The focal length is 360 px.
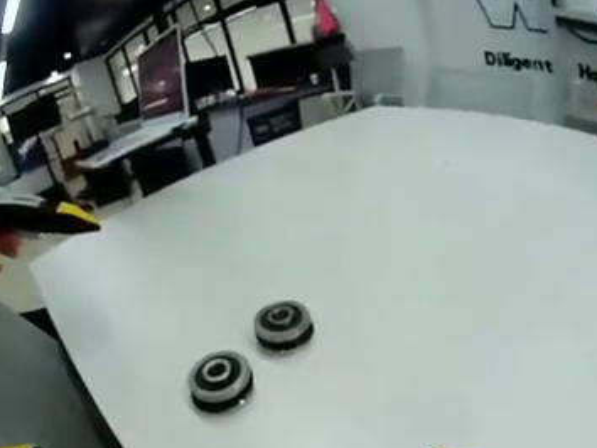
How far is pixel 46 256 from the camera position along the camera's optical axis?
504mm

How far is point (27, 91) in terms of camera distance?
394.8 cm

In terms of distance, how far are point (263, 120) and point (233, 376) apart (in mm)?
2197

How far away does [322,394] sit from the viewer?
20.6 cm

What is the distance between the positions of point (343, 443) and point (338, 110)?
251.4cm

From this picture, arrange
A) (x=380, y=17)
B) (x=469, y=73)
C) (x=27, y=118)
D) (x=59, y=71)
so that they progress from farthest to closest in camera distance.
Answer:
(x=59, y=71) > (x=27, y=118) > (x=380, y=17) > (x=469, y=73)

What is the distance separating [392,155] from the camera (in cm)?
63.6

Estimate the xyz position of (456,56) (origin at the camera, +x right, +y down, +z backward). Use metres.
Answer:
(1.085, -1.137, -2.040)

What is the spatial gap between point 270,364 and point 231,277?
130 millimetres

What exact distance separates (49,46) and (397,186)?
201.09 inches

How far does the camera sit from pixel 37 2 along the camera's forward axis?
247.2 cm

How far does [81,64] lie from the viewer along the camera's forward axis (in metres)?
4.27

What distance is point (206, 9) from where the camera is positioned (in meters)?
3.77

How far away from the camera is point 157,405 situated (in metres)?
0.21

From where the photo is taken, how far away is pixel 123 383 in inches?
9.05

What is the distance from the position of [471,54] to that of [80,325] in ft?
8.31

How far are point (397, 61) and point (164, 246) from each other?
7.585ft

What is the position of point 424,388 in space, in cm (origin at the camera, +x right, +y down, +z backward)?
(8.3, 9.9, -19.8)

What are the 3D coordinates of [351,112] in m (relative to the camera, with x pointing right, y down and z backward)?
(0.406, -0.822, -2.516)

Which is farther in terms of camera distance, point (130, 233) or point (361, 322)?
point (130, 233)

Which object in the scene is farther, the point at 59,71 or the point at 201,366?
the point at 59,71

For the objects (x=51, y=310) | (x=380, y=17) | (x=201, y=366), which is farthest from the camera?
(x=380, y=17)
